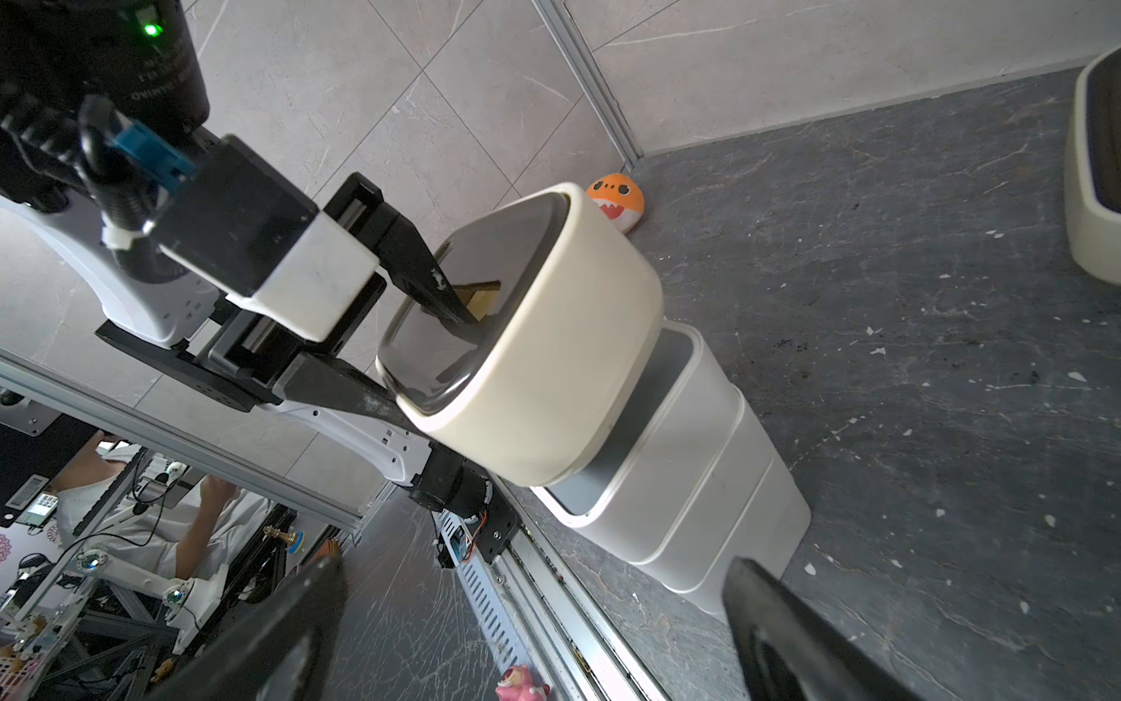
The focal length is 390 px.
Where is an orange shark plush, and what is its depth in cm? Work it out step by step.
Pixel: (613, 193)
Opposite edges: (602, 178), (638, 219)
Span in the image = √((638 - 602)² + (219 - 178)²) = 55 px
Physical span ≈ 10.0 cm
Distance = focal length · physical span / span in the image = 390 · 10.0 / 55 = 70.9 cm
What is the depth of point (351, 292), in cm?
11.6
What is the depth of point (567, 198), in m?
0.16
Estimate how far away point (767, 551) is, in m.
0.30
